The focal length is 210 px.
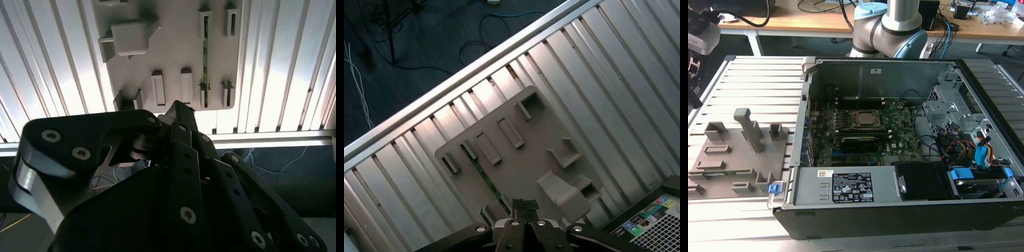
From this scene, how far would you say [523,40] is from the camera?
1.211 feet

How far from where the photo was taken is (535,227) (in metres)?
0.109

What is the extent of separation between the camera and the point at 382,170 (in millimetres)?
356

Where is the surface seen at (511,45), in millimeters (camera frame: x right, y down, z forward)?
(1, -147, 365)

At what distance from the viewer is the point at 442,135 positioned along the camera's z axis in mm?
360

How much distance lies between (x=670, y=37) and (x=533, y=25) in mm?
252

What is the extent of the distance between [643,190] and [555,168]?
0.538 ft

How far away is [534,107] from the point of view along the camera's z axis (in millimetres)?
358

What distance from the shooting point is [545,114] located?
1.176 feet

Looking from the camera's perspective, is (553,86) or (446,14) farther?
(446,14)

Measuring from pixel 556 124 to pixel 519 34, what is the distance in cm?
17.3

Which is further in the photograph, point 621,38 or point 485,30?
point 485,30

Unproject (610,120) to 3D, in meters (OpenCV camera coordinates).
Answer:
(0.176, -0.016, 0.369)

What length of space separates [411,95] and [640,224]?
3.925ft

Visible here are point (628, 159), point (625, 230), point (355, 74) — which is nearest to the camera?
point (625, 230)

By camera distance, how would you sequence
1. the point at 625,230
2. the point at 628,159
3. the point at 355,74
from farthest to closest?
the point at 355,74 → the point at 628,159 → the point at 625,230

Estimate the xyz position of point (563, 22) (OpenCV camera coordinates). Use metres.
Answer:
(0.093, -0.191, 0.370)

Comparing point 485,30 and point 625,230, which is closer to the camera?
point 625,230

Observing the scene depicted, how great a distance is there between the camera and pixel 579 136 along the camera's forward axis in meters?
0.366

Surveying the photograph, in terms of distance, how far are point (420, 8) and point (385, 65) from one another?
38.7cm

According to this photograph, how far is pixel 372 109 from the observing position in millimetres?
1171

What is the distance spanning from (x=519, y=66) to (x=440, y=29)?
1.034 meters

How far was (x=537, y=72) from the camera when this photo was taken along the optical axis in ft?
1.223
